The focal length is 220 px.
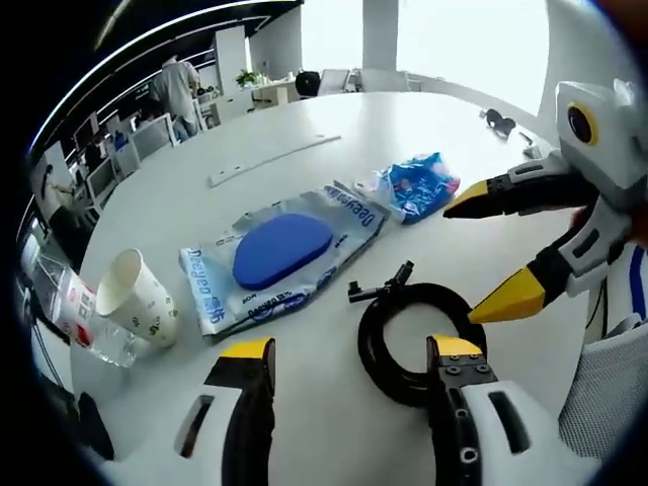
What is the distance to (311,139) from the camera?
431mm

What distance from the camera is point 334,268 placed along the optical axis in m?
0.192

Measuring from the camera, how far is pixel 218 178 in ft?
1.109

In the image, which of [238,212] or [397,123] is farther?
[397,123]

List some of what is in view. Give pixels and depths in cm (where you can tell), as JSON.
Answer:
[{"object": "white strip", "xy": [240, 168], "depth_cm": 35.6}, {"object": "white table", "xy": [405, 123], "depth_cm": 52.9}, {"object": "blue packet", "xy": [420, 185], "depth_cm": 27.2}, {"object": "clear bag", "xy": [285, 250]}, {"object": "black cable coil", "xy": [377, 344]}, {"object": "tipped paper cup", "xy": [136, 298]}]

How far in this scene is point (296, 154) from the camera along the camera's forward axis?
0.378 meters

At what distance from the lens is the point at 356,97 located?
82.5 centimetres

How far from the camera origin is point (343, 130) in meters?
0.468

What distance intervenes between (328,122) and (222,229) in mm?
445

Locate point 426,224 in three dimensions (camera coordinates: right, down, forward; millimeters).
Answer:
(101, -30, 244)

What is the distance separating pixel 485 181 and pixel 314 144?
356 mm

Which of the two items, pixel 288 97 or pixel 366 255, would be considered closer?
pixel 366 255

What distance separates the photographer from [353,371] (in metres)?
0.142

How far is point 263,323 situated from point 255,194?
200mm

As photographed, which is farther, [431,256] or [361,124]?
[361,124]

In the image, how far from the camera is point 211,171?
1.194 ft

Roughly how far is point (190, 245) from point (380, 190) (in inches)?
9.97

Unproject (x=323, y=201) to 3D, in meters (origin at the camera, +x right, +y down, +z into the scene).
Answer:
(-0.023, -0.056, 0.251)
